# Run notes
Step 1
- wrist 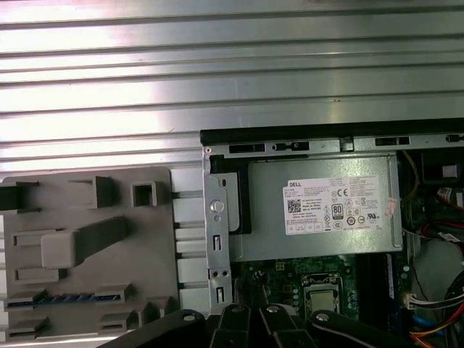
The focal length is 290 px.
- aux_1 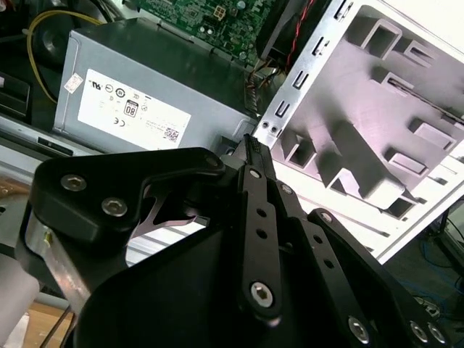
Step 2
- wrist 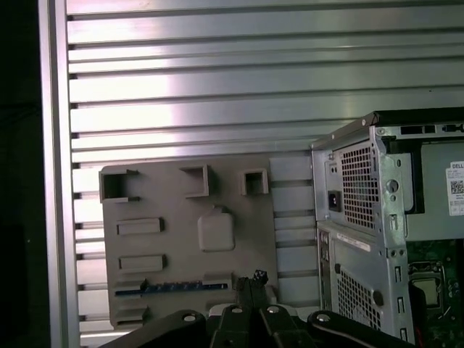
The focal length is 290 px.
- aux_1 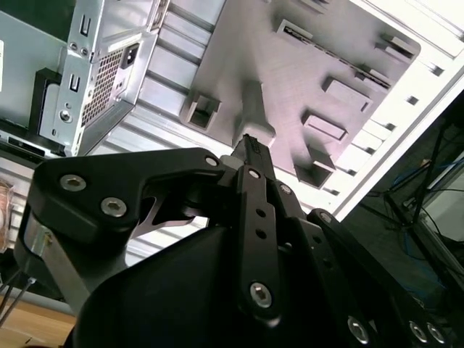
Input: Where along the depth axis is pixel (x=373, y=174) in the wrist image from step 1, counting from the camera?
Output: 0.226 metres
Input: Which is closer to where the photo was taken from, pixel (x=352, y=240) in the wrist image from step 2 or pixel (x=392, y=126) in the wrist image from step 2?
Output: pixel (x=392, y=126) in the wrist image from step 2
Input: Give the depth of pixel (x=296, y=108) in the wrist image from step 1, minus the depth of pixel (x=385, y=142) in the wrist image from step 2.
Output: 0.173 metres
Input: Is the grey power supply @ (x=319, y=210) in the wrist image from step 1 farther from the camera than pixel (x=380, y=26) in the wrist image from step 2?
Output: no
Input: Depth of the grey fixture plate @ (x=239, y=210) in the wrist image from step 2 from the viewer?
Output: 0.371 metres
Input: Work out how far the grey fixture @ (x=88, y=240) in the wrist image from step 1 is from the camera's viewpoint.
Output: 0.264 metres
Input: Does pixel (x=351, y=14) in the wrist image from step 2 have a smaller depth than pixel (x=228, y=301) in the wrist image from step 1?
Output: no
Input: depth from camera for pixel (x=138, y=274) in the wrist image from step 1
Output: 0.369 metres
